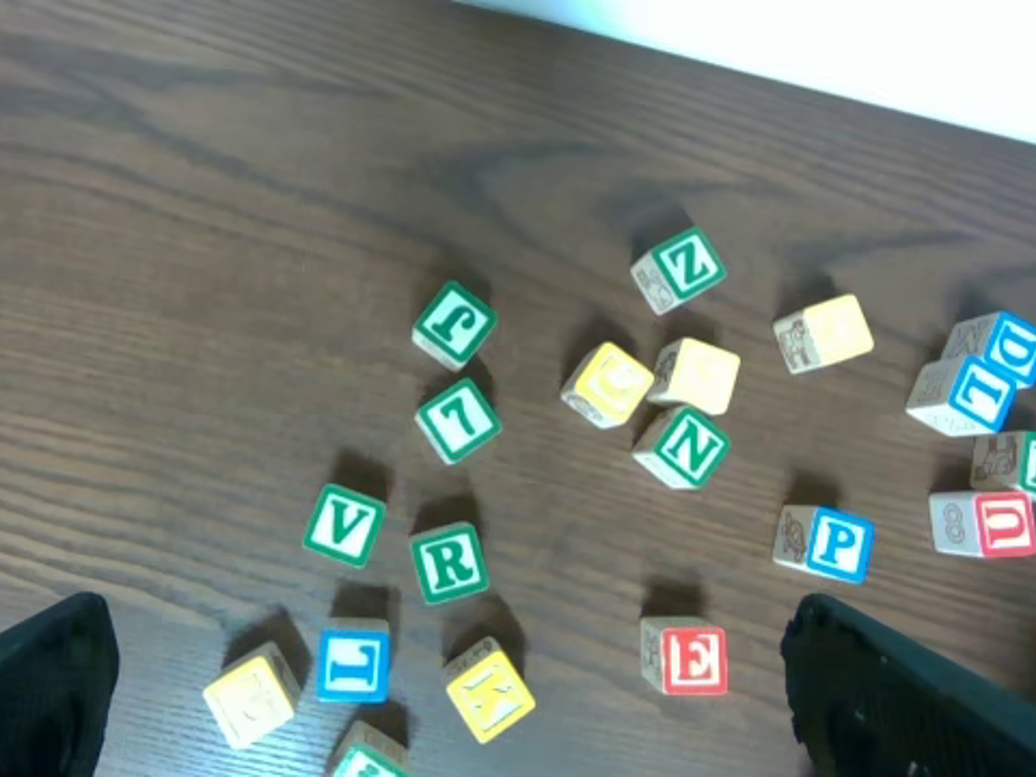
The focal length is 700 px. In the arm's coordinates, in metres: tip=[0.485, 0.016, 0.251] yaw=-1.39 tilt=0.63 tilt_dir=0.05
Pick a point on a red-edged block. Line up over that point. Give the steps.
Red-edged block: pixel (685, 668)
Spot straight below the gripper: (390, 542)
Gap right in the image ≈ 0.134 m
Gap up in the image ≈ -0.055 m
Image right, in the arm's axes = (cos(yaw), sin(yaw)) = (cos(-1.39), sin(-1.39)) = (0.180, -0.984)
Image up, in the arm's axes = (-sin(yaw), cos(yaw)) = (0.984, 0.180)
Move = gap right × image right + gap up × image up = 0.134 × (0.180, -0.984) + (-0.055) × (0.984, 0.180) = (-0.030, -0.142) m
New position = tip + move = (0.485, 0.016) + (-0.030, -0.142) = (0.455, -0.126) m
Distance to move = √((-0.030)² + (-0.142)²) = 0.145 m
Lined up before moving (within 0.02 m)? 0.145 ≥ 0.02, so no
